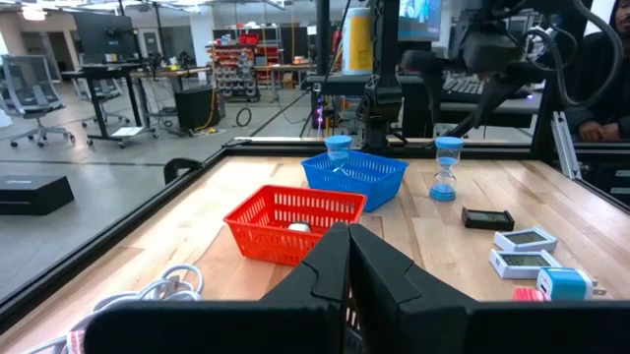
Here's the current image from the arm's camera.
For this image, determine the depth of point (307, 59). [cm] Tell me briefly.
Around 416.1 cm.

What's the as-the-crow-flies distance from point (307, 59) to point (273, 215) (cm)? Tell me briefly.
Looks like 402.4 cm.

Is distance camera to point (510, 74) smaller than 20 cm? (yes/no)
No

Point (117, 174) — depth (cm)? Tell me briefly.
The camera is 267.0 cm from point (117, 174).

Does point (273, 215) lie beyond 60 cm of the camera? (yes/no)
No

